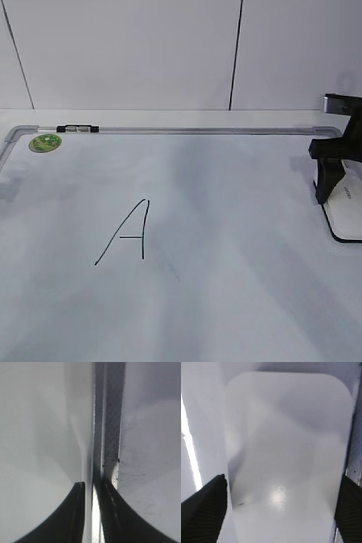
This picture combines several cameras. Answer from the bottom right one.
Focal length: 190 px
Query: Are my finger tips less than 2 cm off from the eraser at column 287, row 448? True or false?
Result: false
